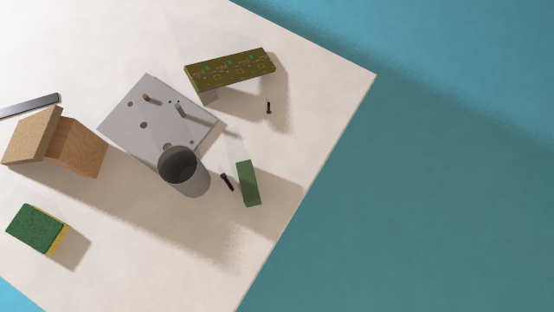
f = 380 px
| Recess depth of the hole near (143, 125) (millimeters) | 9 |
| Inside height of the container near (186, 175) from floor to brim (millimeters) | 121 |
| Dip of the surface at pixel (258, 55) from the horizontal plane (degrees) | 22 |
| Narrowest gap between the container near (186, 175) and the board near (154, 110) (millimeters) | 6 |
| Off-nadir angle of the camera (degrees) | 18 |
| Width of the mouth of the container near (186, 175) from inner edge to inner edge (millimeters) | 71 |
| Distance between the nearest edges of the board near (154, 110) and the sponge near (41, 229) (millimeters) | 185 |
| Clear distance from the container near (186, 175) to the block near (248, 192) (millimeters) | 60 |
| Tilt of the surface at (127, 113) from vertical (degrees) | 90 |
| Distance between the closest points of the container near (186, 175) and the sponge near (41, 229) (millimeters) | 229 |
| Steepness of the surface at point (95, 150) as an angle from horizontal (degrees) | 90 |
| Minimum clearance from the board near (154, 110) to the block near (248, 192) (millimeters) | 102 |
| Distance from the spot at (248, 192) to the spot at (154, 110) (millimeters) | 294 |
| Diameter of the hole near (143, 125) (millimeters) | 16 |
